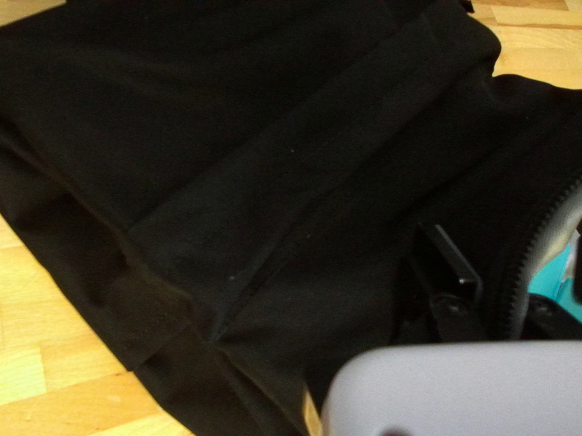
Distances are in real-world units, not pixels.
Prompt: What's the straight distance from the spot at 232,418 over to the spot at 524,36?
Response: 51.6 cm

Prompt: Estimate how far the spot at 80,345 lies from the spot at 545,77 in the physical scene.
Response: 54.1 cm

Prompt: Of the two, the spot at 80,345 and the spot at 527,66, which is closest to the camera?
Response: the spot at 80,345

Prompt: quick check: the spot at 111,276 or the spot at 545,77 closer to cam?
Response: the spot at 111,276

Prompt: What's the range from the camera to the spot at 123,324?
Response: 23.8 cm

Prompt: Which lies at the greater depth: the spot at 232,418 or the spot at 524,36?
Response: the spot at 524,36

